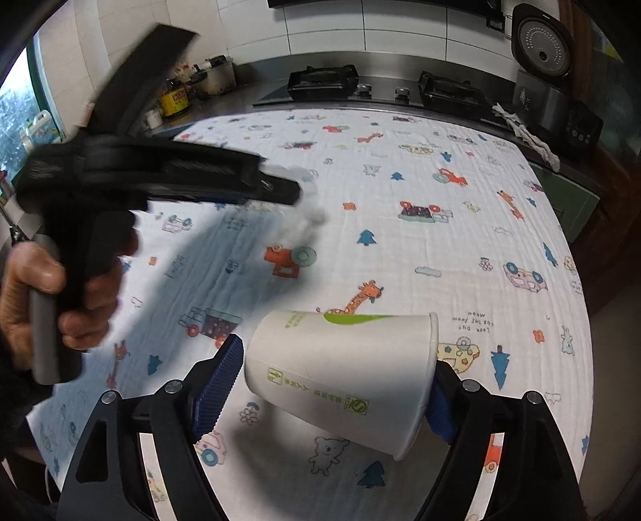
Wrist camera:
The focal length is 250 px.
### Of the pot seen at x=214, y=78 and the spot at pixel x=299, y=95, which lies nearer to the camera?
Looking at the pot seen at x=214, y=78 and the spot at pixel x=299, y=95, the camera sits closer to the spot at pixel x=299, y=95.

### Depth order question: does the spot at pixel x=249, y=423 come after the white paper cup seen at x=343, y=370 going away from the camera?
Yep.

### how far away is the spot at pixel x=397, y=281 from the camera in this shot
The spot at pixel x=397, y=281 is at a depth of 18.2 centimetres.

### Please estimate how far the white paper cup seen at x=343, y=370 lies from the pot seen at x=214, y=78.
A string stretched from the white paper cup seen at x=343, y=370 to the pot seen at x=214, y=78 would measure 117.5 centimetres.

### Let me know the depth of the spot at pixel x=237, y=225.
The spot at pixel x=237, y=225 lies at roughly 24.0 centimetres from the camera.

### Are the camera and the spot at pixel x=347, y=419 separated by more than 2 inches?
Yep.

